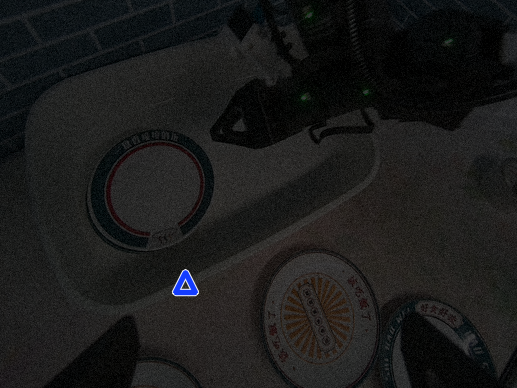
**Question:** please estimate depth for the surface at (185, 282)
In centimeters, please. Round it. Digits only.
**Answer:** 31

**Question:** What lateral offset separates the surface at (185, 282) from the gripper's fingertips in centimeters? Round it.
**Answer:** left 9

